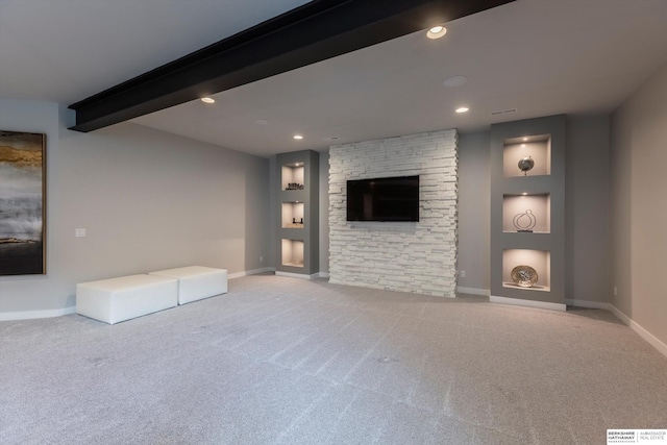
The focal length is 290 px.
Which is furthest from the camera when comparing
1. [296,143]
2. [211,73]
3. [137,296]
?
[296,143]

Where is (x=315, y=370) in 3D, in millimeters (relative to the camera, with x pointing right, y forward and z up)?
(-159, 2498, -1290)

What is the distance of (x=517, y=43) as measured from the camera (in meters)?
2.41

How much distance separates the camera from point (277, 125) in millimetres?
4602

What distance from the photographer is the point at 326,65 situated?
2740 millimetres

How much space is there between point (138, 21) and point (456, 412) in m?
3.68

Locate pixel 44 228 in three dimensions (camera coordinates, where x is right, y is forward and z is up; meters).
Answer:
(-3.81, 3.78, -0.08)

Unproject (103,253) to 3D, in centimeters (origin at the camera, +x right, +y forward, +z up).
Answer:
(-345, 430, -47)

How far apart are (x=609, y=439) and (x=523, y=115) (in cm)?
388

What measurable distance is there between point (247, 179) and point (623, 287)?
22.1ft

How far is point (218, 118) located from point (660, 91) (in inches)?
205

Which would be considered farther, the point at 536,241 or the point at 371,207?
the point at 371,207

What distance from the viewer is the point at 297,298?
474 centimetres

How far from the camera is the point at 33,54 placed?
105 inches

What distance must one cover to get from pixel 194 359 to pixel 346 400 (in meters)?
1.52

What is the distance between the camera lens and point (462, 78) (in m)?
3.03

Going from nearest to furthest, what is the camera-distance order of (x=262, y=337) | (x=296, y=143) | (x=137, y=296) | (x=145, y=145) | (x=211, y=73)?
(x=211, y=73) → (x=262, y=337) → (x=137, y=296) → (x=145, y=145) → (x=296, y=143)

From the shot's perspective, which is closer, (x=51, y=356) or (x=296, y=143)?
(x=51, y=356)

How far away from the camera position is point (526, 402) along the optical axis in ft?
6.79

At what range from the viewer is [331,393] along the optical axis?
2172mm

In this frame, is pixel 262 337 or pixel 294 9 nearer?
pixel 294 9

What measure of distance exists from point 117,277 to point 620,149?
734cm

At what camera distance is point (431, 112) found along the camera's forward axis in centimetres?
401
